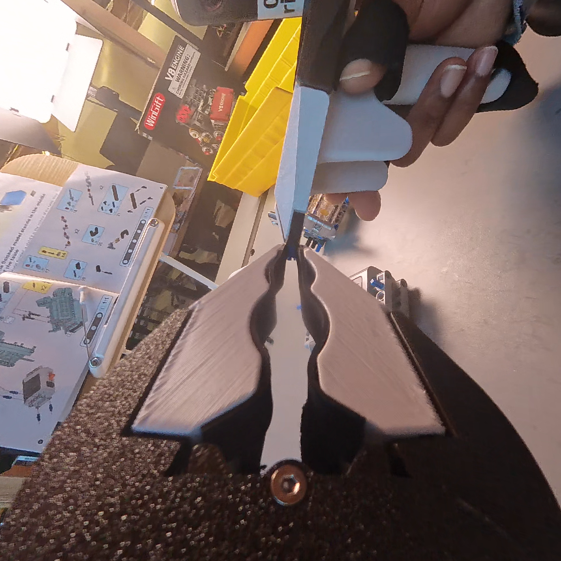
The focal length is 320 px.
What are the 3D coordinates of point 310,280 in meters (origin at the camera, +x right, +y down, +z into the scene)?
(0.011, 0.000, 0.116)

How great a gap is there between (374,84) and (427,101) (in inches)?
1.78

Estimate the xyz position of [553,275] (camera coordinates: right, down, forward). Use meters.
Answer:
(0.134, -0.002, 0.149)

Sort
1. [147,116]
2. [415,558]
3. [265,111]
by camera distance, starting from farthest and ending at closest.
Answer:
[147,116]
[265,111]
[415,558]

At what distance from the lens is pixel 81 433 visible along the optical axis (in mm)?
65

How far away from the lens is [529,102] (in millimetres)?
181

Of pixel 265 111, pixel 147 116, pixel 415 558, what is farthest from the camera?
pixel 147 116

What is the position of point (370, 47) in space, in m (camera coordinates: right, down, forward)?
(0.038, -0.097, 0.132)

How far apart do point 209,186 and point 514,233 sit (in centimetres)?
233.8

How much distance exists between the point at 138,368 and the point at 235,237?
0.63m

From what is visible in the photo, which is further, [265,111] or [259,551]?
[265,111]

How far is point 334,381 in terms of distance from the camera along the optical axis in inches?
2.91

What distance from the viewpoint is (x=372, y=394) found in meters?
0.07

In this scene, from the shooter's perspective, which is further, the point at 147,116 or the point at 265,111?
the point at 147,116

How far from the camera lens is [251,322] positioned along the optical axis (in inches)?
3.61

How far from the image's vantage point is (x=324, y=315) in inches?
3.78

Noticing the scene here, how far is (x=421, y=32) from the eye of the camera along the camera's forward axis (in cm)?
15.8

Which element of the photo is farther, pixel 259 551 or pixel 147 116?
pixel 147 116

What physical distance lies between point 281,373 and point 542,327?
0.775ft

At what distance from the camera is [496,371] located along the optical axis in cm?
15.7

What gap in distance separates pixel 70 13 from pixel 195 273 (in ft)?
1.72

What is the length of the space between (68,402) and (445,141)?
418 mm

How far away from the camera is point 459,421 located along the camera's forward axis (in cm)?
6.4
